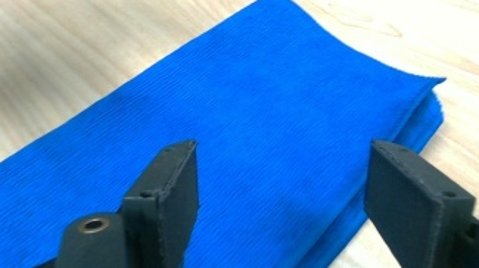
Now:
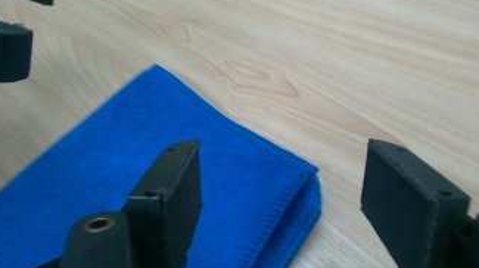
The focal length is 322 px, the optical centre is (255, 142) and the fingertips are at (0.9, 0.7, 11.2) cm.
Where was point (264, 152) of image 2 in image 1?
[382, 70]
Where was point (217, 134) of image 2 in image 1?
[333, 54]
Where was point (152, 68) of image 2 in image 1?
out of view
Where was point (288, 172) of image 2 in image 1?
[409, 85]
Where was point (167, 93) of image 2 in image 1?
[287, 17]
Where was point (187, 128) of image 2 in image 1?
[305, 48]
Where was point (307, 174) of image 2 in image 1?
[429, 86]
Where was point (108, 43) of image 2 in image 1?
out of view
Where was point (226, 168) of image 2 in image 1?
[346, 81]
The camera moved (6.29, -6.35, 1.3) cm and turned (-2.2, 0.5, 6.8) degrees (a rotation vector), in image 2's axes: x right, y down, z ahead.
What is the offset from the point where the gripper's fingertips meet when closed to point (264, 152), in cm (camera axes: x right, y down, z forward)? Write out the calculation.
Match in image 1: (382, 70)
Lens distortion: small
Without the rotation = (382, 70) rotated by (2.2, -0.5, -6.8) degrees = (370, 43)
Shift in y = 43 - 152 = -109 px
Pixels from centre = 43 - 142 = -99 px
Depth = (focal length * move down - pixels from centre * move ahead) / shift = (322 * (-6.35) - (-99) * 1.3) / (-109) = (-2044.7 - (-128.7)) / (-109) = -1916 / (-109) = 17.6 cm
Right of the camera = (x - centre x) * depth / focal length = (264 - 255) * 17.6 / 322 = 0.5 cm
Down from the camera = (y - centre y) * depth / focal length = (152 - 142) * 17.6 / 322 = 0.5 cm
Offset = (right, down, depth) - fingertips = (0.5, 0.5, 17.6) - (0.9, 0.7, 11.2) = (-0.4, -0.2, 6.4) cm
If I closed now, would that point be between the fingertips? no
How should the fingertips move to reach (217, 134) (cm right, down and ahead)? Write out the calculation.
Match in image 1: (333, 54)
Lens distortion: small
Without the rotation = (333, 54) rotated by (2.2, -0.5, -6.8) degrees = (319, 32)
Shift in x = 319 - 217 = 102 px
Pixels from centre = 319 - 255 = 64 px
Depth = (focal length * move right - pixels from centre * move ahead) / shift = (322 * 6.29 - 64 * 1.3) / 102 = (2025.38 - 83.2) / 102 = 1942.18 / 102 = 19.0 cm
Right of the camera = (x - centre x) * depth / focal length = (217 - 255) * 19.0 / 322 = -2.2 cm
Down from the camera = (y - centre y) * depth / focal length = (134 - 142) * 19.0 / 322 = -0.5 cm
Offset = (right, down, depth) - fingertips = (-2.2, -0.5, 19.0) - (0.9, 0.7, 11.2) = (-3.1, -1.2, 7.8) cm
If I closed now, would that point be between the fingertips? no
